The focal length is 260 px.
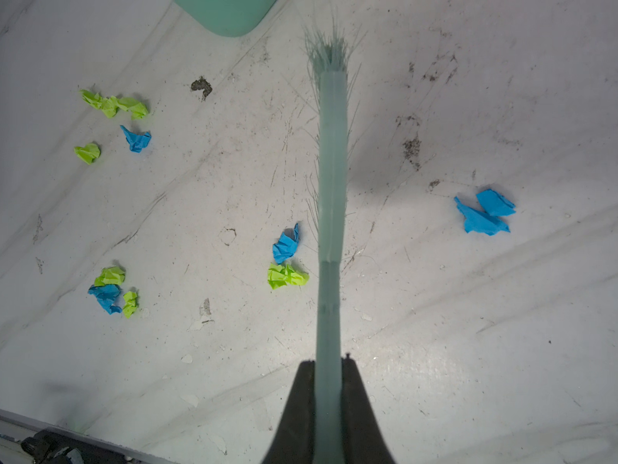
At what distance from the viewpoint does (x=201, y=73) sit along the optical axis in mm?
315

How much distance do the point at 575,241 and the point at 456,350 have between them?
121 mm

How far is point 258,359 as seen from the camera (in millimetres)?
296

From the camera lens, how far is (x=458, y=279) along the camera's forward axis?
0.218 meters

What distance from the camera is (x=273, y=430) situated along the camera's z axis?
291 mm

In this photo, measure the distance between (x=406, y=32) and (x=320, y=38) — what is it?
8.4 cm

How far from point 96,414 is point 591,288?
1.967 ft

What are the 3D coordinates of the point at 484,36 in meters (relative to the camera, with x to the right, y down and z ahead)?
(0.147, -0.152, 0.204)

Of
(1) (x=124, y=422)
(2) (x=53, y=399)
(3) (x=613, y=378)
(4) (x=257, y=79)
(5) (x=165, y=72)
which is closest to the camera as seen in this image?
(3) (x=613, y=378)

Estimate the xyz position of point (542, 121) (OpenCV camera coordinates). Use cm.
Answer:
(18.4, -8.1, 19.1)

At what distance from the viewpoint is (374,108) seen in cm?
24.0

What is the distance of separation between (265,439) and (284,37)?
40.6 centimetres

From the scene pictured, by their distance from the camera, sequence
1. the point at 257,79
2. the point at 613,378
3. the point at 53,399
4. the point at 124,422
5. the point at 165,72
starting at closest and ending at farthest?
the point at 613,378 < the point at 257,79 < the point at 165,72 < the point at 124,422 < the point at 53,399

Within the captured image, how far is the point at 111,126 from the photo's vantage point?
37.8cm

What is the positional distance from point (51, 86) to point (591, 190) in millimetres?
685

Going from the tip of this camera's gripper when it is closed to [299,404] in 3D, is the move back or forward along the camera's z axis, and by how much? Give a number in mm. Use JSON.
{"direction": "back", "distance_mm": 23}

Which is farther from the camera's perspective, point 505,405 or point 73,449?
point 73,449

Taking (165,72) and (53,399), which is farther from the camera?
(53,399)

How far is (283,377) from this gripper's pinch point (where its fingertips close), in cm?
21.5

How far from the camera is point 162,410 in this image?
13.93 inches

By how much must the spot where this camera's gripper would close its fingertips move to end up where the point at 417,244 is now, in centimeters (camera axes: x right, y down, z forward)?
(9.3, -3.7, 13.4)

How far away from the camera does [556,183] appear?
0.189 metres

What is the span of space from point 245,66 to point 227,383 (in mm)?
338

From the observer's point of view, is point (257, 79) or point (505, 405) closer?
point (505, 405)

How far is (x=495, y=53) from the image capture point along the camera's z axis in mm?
201

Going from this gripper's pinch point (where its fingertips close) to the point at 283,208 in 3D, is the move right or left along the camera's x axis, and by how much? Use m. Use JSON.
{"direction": "left", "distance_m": 0.031}

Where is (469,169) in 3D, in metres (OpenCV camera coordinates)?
(0.137, -0.049, 0.212)
